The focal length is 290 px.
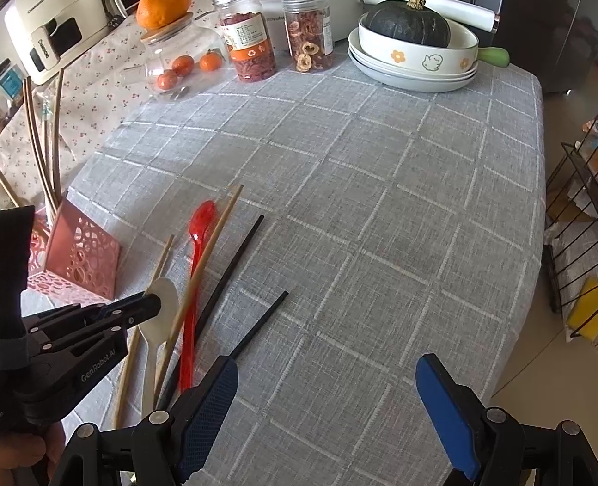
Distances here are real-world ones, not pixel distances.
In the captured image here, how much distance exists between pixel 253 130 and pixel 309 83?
0.347ft

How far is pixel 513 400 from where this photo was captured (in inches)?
12.84

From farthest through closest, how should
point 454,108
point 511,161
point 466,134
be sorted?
point 454,108
point 466,134
point 511,161

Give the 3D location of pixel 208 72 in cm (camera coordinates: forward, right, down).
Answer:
(40.4, -15.8, -29.2)

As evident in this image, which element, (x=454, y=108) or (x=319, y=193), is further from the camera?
(x=454, y=108)

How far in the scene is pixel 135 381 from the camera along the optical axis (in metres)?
0.202

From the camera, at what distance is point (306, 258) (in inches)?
8.79

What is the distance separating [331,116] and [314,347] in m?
0.238

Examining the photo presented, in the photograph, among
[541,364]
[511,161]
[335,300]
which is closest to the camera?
[335,300]

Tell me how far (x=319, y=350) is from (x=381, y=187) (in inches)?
5.76

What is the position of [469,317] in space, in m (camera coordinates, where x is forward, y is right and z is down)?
(0.178, 0.126, 0.053)

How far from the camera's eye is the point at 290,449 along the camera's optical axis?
0.160 metres

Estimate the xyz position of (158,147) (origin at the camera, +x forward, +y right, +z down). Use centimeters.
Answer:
(33.0, -18.6, -13.0)

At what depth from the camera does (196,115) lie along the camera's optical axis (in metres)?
0.343

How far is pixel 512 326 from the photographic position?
16.8 centimetres

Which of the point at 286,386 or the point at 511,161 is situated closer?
the point at 286,386

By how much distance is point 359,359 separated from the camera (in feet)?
0.594

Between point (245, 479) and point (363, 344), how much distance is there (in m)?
0.138

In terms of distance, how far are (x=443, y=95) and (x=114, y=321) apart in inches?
15.86

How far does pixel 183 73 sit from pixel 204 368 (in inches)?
18.16

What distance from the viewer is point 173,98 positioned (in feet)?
1.264

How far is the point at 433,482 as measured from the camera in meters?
0.128

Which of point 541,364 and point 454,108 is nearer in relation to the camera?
point 454,108
